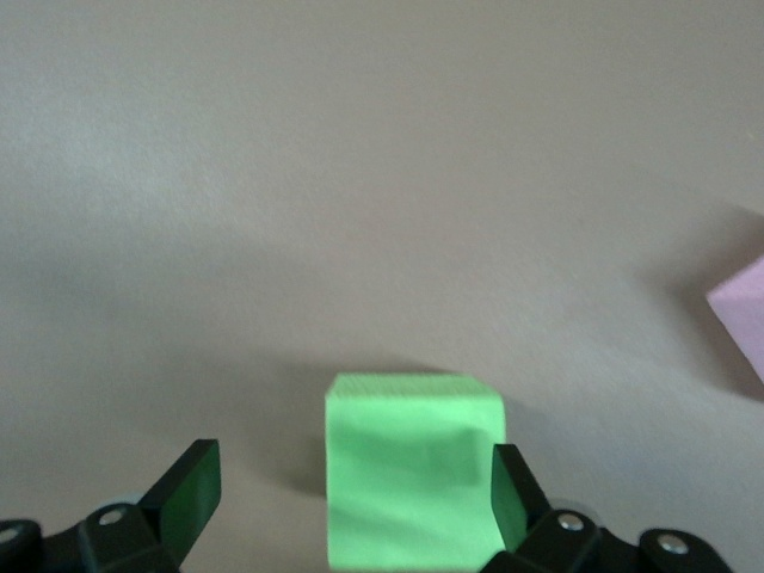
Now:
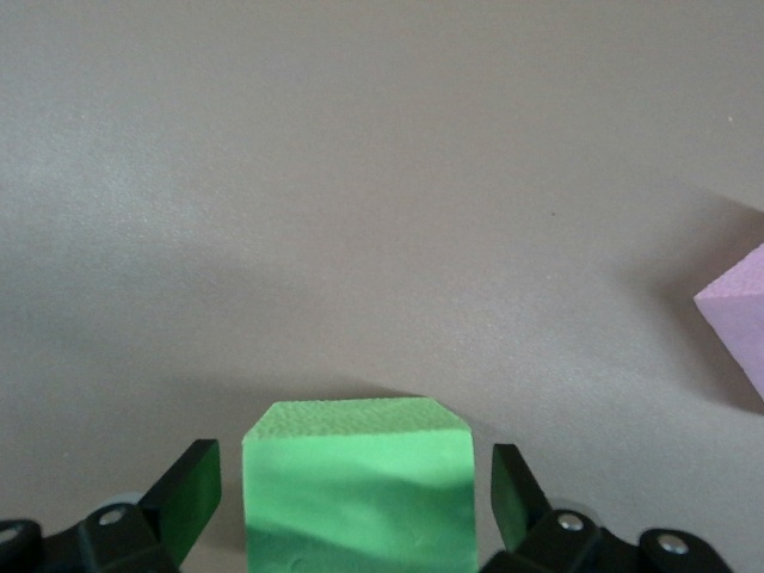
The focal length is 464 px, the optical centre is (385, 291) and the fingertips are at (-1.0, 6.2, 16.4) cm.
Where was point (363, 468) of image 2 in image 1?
[418, 425]
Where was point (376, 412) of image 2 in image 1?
[426, 385]
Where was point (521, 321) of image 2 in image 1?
[549, 314]
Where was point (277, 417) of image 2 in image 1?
[346, 384]
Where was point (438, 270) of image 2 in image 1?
[476, 266]
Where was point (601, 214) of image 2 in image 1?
[624, 220]
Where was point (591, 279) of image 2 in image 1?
[613, 279]
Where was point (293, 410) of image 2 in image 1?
[357, 379]
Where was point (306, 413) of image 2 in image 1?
[368, 383]
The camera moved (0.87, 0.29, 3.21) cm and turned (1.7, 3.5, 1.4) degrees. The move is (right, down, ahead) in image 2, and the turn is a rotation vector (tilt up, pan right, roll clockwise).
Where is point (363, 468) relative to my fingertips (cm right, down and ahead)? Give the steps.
Match in image 1: (418, 425)
Lens distortion: small
Corrected for the turn = (418, 425) rotated by (-1.7, -3.5, -1.4) degrees = (393, 439)
Shift in x = 393 - 363 = 30 px
Pixels from centre = 393 - 385 = 8 px
Depth = (focal length * move right - pixels from centre * move ahead) / shift = (464 * 0.87 - 8 * 3.21) / 30 = (403.68 - 25.68) / 30 = 378 / 30 = 12.6 cm
Right of the camera = (x - centre x) * depth / focal length = (363 - 385) * 12.6 / 464 = -0.6 cm
Down from the camera = (y - centre y) * depth / focal length = (468 - 291) * 12.6 / 464 = 4.8 cm
Offset = (right, down, depth) - fingertips = (-0.6, 4.8, 12.6) - (-1.0, 6.2, 16.4) = (0.4, -1.4, -3.8) cm
Between the fingers? maybe
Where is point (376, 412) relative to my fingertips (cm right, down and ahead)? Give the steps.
Match in image 1: (426, 385)
Lens distortion: small
Corrected for the turn = (426, 385) rotated by (-1.7, -3.5, -1.4) degrees = (400, 398)
Shift in x = 400 - 376 = 24 px
Pixels from centre = 400 - 385 = 15 px
Depth = (focal length * move right - pixels from centre * move ahead) / shift = (464 * 0.87 - 15 * 3.21) / 24 = (403.68 - 48.15) / 24 = 355.53 / 24 = 14.8 cm
Right of the camera = (x - centre x) * depth / focal length = (376 - 385) * 14.8 / 464 = -0.3 cm
Down from the camera = (y - centre y) * depth / focal length = (412 - 291) * 14.8 / 464 = 3.9 cm
Offset = (right, down, depth) - fingertips = (-0.3, 3.9, 14.8) - (-1.0, 6.2, 16.4) = (0.7, -2.3, -1.6) cm
Between the fingers? no
